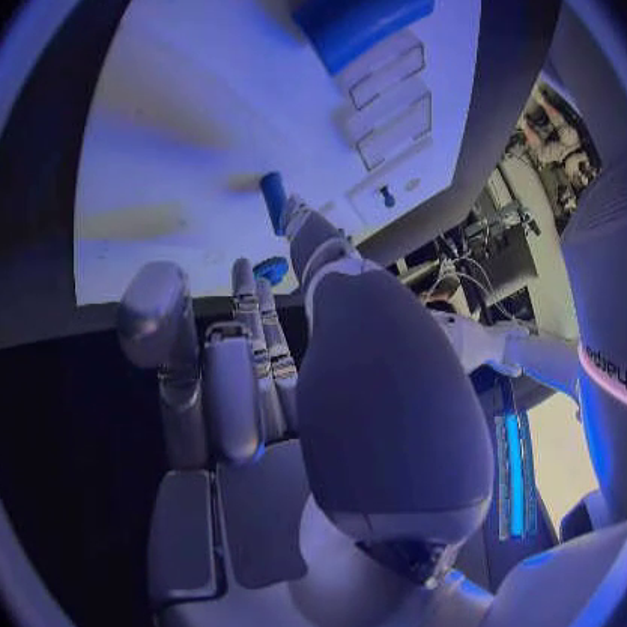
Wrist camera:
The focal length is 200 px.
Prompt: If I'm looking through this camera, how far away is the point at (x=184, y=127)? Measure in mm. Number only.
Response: 80

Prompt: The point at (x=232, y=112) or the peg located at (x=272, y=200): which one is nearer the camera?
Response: point at (x=232, y=112)

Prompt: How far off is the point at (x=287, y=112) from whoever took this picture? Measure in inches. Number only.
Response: 4.1

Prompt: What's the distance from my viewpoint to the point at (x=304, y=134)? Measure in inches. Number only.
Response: 4.9

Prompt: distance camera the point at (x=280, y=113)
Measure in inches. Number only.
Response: 4.1

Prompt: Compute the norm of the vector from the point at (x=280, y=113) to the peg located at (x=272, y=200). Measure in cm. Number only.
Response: 4.8

